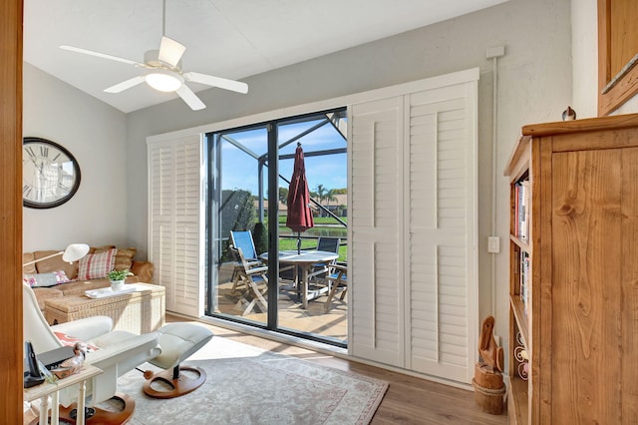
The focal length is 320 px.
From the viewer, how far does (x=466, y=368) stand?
92.0 inches

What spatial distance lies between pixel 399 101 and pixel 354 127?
43 cm

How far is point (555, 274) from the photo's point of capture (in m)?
0.90

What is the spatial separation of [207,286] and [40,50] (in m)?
3.16

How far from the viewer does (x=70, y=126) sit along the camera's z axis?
13.8 ft

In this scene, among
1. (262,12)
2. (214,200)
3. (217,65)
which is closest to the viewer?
(262,12)

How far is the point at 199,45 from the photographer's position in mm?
3020

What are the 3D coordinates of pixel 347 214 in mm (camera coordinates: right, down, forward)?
(254, 22, 2875)

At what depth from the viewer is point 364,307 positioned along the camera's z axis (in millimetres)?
2746

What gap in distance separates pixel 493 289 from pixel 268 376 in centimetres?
182

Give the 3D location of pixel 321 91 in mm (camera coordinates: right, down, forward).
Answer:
(24, -1146, 3041)

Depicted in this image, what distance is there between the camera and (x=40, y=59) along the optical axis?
3662 mm

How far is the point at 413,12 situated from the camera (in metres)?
2.43

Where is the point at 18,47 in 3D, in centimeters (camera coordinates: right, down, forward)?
(-64, -35, 69)

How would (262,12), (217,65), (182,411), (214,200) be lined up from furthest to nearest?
(214,200), (217,65), (262,12), (182,411)

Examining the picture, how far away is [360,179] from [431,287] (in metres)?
1.04

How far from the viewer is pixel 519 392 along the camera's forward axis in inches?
63.4

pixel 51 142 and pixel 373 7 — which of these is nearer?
pixel 373 7

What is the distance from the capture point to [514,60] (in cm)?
228

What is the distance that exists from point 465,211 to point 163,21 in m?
2.73

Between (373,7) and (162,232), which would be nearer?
(373,7)

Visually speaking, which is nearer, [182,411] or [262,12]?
[182,411]

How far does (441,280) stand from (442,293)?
0.10 metres
